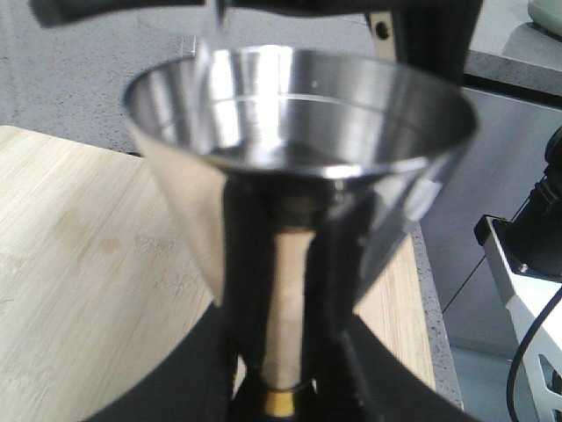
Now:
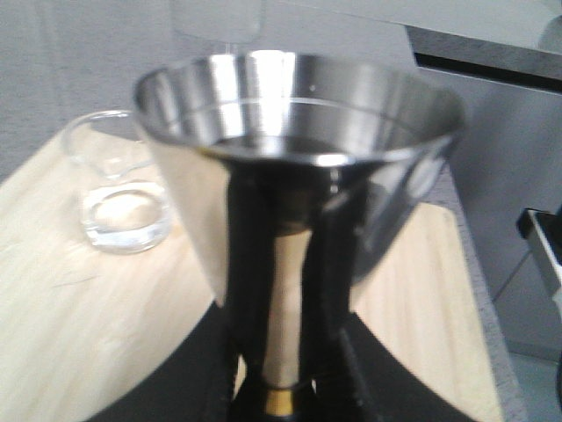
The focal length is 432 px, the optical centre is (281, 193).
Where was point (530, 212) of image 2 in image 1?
[488, 218]
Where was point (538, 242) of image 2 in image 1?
[495, 249]
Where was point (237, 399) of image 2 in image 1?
on the gripper
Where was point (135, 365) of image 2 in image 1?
[50, 399]
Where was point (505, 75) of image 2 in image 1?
[469, 80]
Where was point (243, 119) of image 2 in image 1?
moved
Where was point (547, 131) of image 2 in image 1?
[508, 137]
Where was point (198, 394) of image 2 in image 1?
on the gripper
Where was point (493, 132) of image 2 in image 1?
hidden
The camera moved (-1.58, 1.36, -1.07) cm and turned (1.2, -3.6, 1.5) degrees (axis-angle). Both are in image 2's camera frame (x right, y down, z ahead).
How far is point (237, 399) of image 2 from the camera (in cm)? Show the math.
Match in image 1: it moves with the camera, so can't triangulate
Estimated depth ≈ 6.9 cm
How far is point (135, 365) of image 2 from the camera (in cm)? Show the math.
Match in image 1: (50, 399)
Lens distortion: small
Without the rotation = (50, 399) rotated by (-1.2, 3.6, -1.5) degrees = (87, 409)
Shift in x = 87 - 135 = -48 px
Pixels from centre = 87 - 281 = -194 px
Depth = (focal length · move right - pixels from centre · move ahead) / shift = (432 · (-1.58) - (-194) · (-1.07)) / (-48) = (-682.56 - 207.58) / (-48) = -890.14 / (-48) = 18.5 cm
